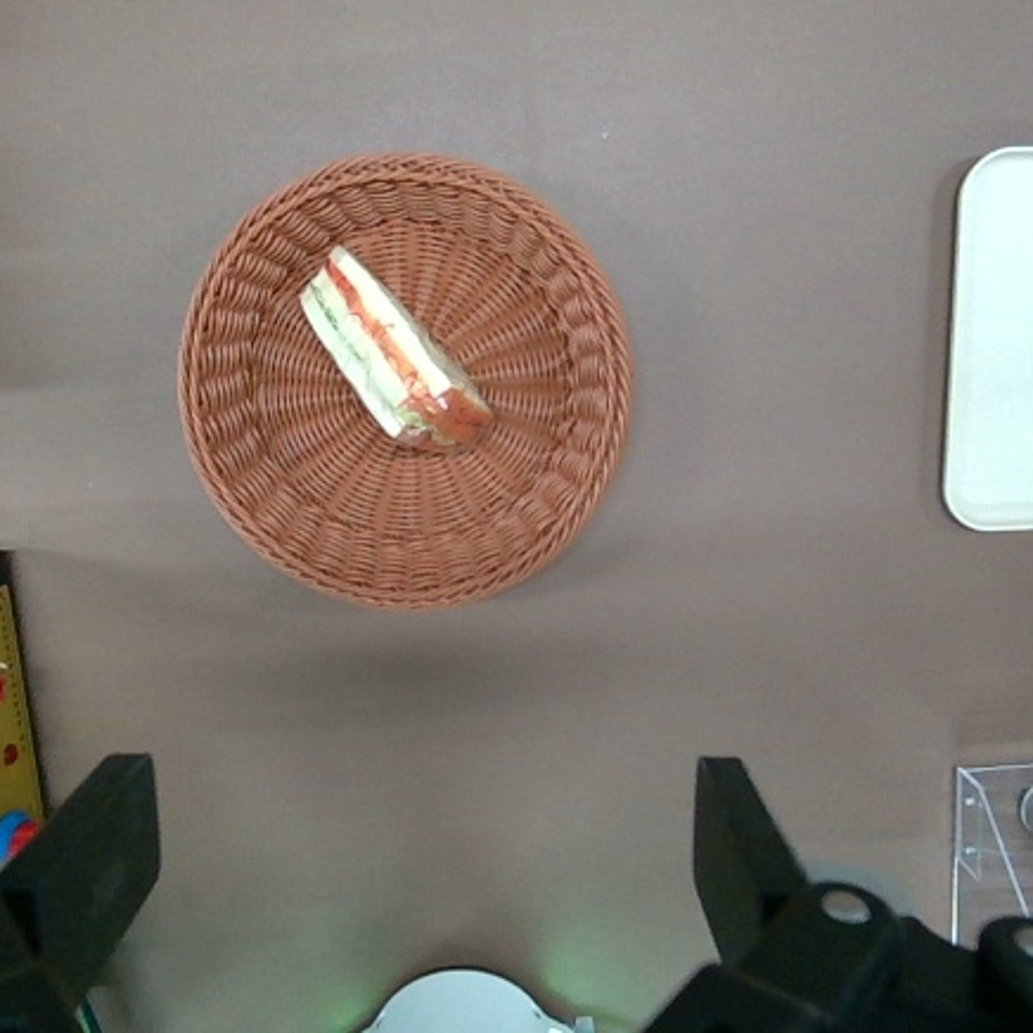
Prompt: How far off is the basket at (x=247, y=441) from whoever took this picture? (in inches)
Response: 24.8 inches

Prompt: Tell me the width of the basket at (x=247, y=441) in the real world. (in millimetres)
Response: 291 millimetres

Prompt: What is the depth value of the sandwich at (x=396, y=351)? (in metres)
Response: 0.538 metres

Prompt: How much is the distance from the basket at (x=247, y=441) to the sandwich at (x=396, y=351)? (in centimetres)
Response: 15.4 centimetres

